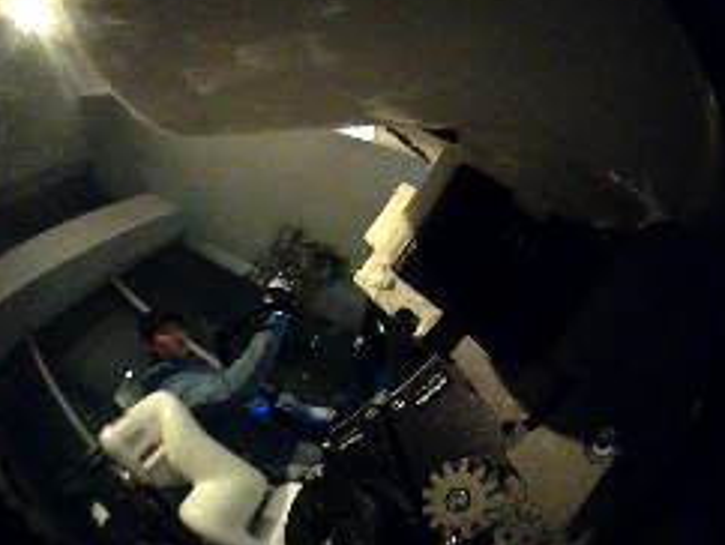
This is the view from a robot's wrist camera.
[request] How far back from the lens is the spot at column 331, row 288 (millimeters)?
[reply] 2428 millimeters
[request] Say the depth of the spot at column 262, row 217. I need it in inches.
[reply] 83.4 inches
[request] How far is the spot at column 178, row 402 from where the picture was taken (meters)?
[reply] 0.281 meters
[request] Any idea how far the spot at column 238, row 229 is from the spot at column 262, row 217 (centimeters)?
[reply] 42.1 centimeters
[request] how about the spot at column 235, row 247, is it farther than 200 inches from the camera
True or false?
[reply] false
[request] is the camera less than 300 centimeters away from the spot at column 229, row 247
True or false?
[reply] true
